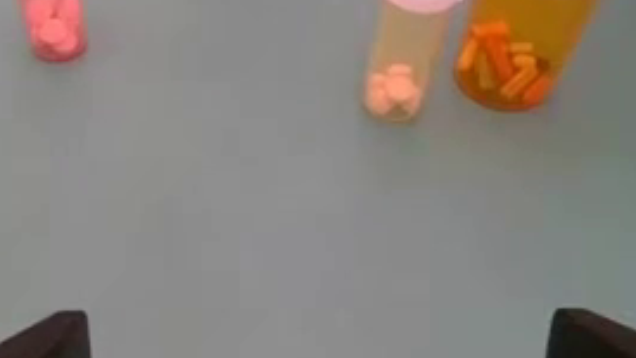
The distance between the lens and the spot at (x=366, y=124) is 0.288 m.
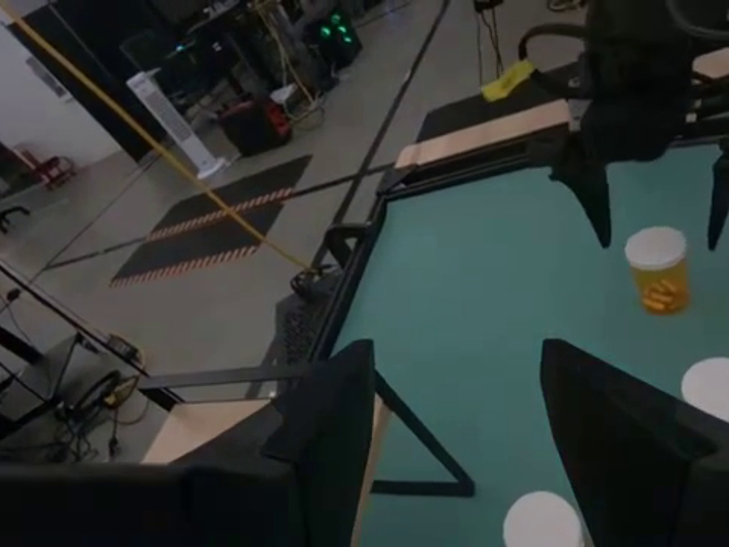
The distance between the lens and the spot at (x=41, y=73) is 5.546 m.
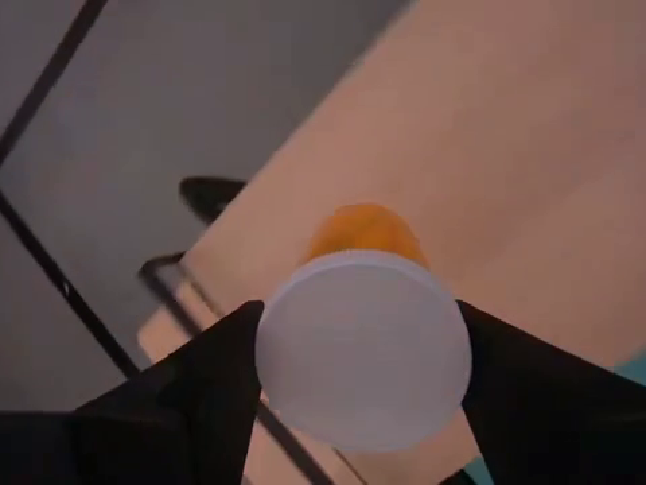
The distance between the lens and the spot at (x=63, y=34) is 1.510 m.
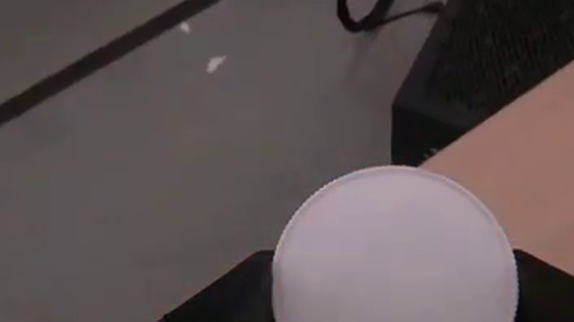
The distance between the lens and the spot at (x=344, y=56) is 1.481 m.
